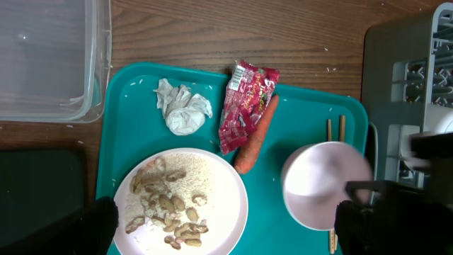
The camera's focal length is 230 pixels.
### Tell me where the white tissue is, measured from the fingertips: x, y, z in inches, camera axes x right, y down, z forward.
(-2.1, -2.3, 8.0)

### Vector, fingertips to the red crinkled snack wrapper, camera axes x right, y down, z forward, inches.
(1.4, -3.7, 8.7)

